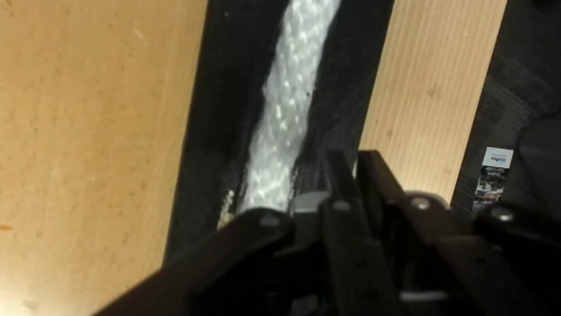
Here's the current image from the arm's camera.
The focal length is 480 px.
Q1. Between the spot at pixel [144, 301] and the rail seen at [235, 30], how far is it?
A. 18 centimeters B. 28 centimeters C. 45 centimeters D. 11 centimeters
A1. D

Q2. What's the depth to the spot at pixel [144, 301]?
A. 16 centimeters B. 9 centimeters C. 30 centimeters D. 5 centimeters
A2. B

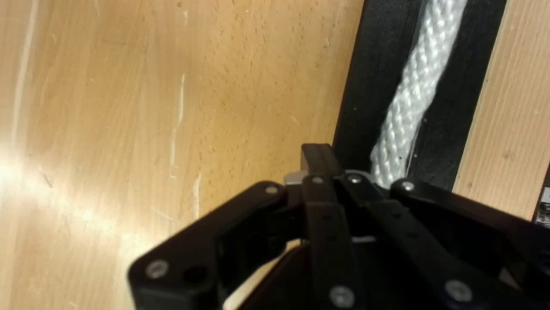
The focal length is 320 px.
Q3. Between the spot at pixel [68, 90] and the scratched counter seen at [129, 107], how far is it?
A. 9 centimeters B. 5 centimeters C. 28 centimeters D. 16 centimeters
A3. B

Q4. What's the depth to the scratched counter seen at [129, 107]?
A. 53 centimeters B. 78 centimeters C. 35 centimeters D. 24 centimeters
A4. D

